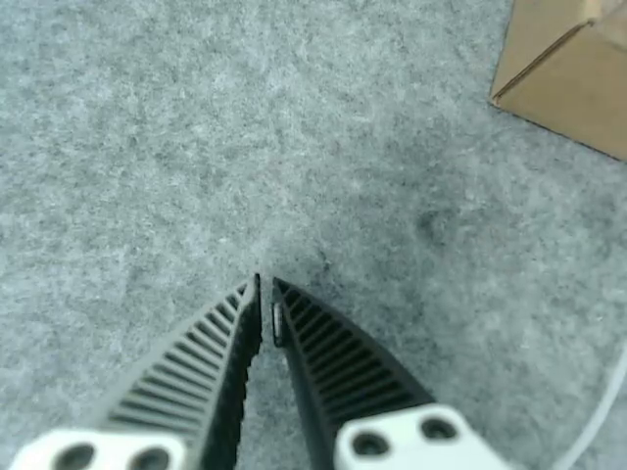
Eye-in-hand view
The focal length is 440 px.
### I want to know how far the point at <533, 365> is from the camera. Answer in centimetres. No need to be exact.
Roughly 15 centimetres

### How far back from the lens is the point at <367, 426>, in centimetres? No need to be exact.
Roughly 7 centimetres

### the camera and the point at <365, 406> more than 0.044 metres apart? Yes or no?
Yes

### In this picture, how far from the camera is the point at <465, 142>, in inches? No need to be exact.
Roughly 7 inches

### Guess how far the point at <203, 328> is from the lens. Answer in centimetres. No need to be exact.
Roughly 11 centimetres

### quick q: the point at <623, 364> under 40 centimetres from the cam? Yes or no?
Yes

